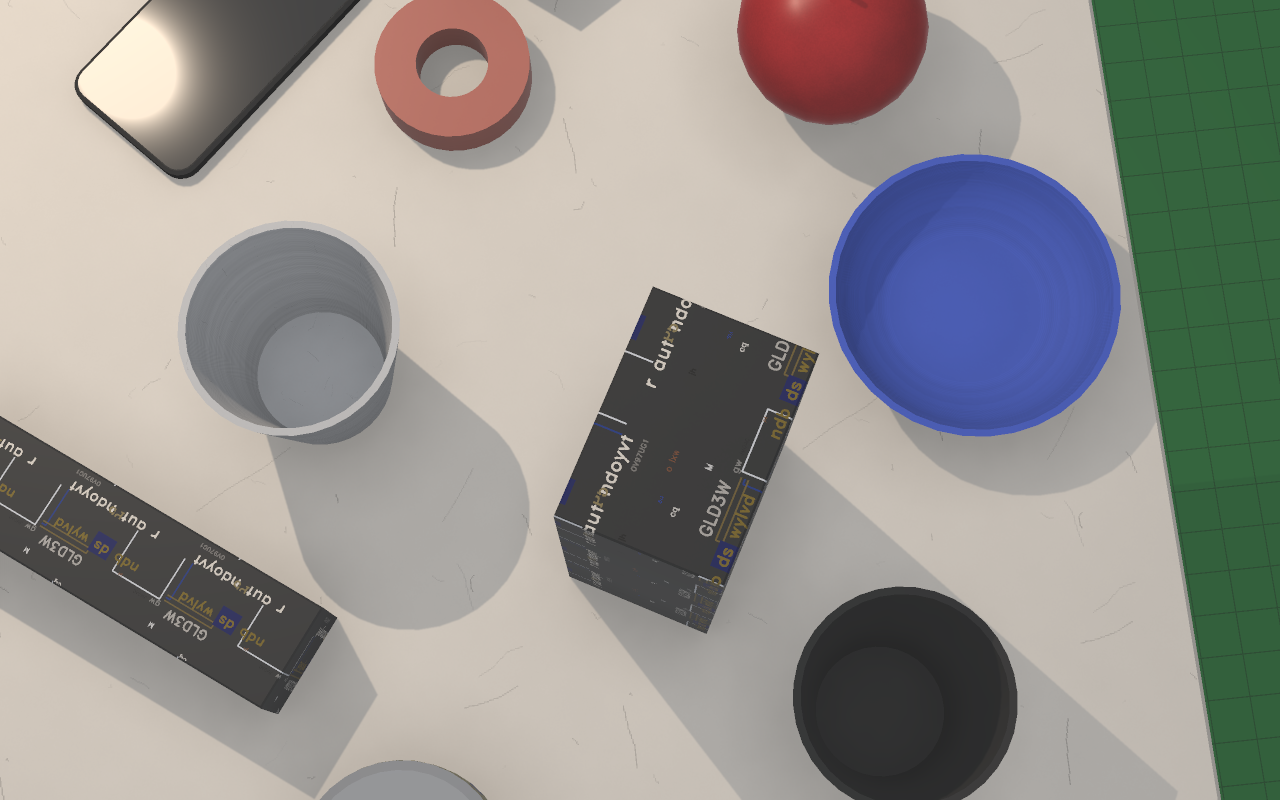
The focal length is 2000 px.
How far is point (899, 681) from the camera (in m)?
0.84
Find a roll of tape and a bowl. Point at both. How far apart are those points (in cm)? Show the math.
Roll of tape: pixel (472, 108), depth: about 87.6 cm
Bowl: pixel (974, 295), depth: about 87.4 cm
Gap in the image plane: about 23.4 cm
Depth gap = 87.6 - 87.4 = 0.2 cm
Straight-line distance = sqrt(gap in the image plane^2 + depth gap^2) = sqrt(23.4^2 + 0.2^2) = 23.4 cm
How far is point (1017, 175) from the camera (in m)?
0.86
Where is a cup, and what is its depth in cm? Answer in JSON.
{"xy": [905, 697], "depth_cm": 83.8}
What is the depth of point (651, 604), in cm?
82.5
